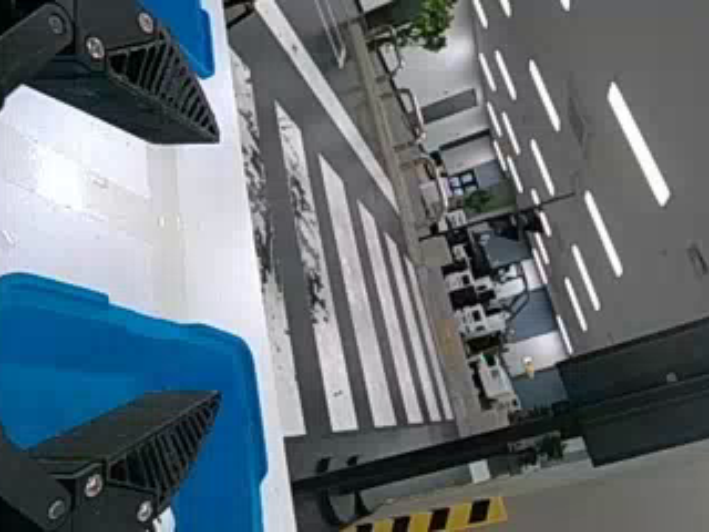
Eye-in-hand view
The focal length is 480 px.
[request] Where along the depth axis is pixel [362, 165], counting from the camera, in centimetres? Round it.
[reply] About 574 centimetres.
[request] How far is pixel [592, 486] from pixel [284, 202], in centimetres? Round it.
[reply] My estimate is 222 centimetres.
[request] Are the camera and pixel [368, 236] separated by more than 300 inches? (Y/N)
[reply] N
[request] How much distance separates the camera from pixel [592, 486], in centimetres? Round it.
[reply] 197 centimetres or so.
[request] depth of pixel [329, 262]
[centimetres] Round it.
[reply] I'd estimate 341 centimetres.
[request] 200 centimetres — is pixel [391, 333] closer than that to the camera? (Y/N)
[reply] N
